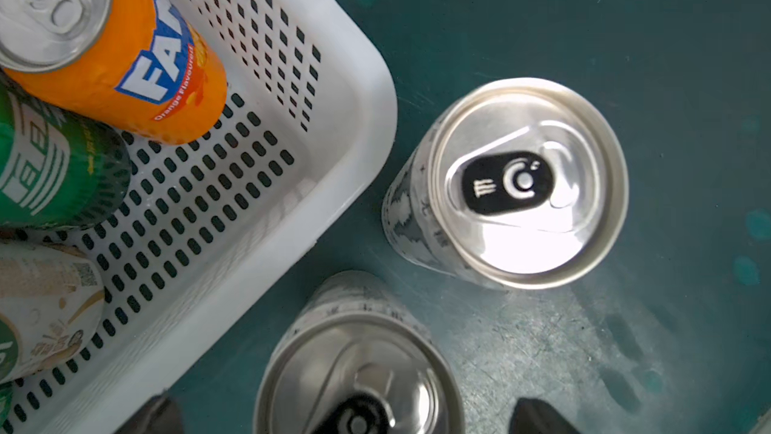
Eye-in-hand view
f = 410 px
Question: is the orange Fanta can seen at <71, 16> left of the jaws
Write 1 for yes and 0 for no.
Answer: 1

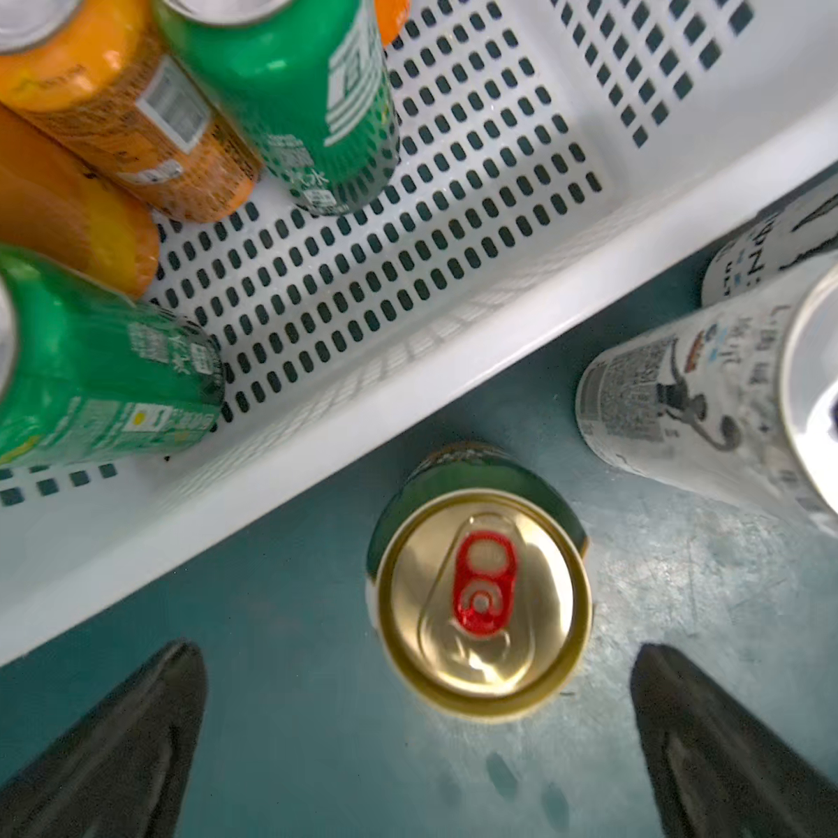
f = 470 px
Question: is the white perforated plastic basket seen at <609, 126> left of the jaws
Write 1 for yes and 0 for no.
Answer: 0

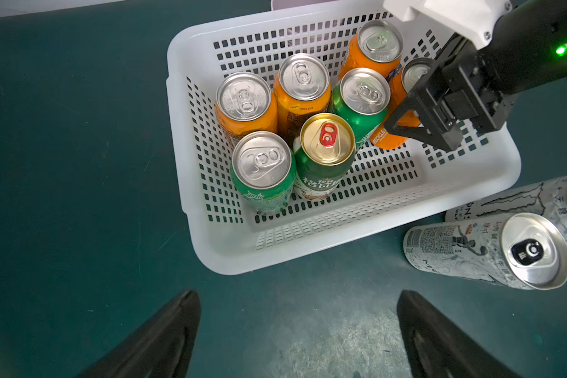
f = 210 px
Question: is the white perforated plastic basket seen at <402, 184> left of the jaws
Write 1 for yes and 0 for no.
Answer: 0

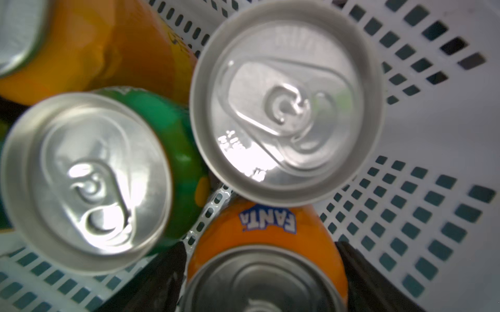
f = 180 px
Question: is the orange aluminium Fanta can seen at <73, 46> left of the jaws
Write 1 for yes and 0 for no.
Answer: 1

